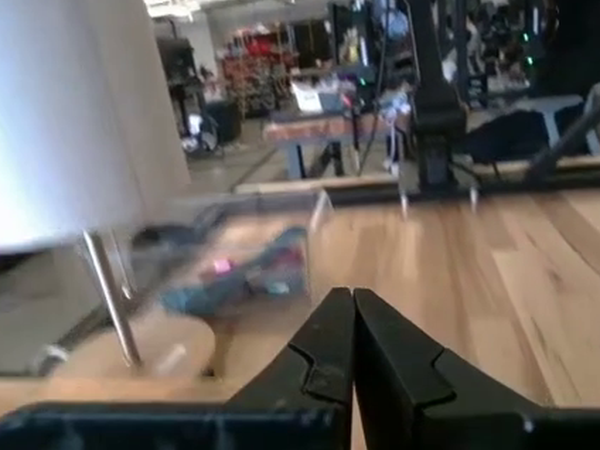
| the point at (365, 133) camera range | 71.7 inches |
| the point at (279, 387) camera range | 2.4 inches |
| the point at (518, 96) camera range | 80.8 inches |
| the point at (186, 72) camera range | 207.8 inches |
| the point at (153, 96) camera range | 11.9 inches |
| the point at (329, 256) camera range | 23.9 inches |
